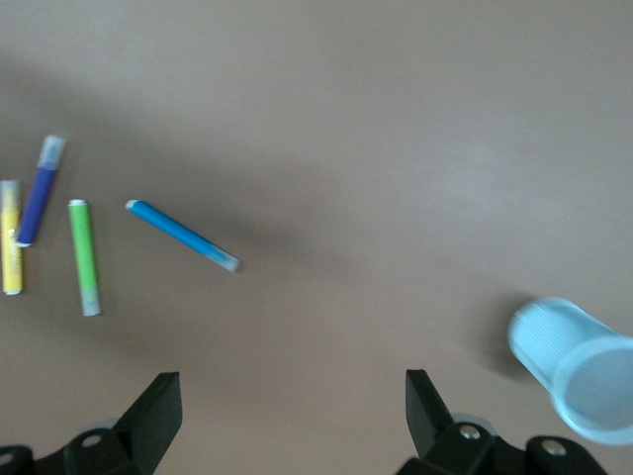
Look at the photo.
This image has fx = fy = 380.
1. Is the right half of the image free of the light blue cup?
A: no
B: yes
A: no
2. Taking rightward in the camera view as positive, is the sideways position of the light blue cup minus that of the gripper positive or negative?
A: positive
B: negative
A: positive
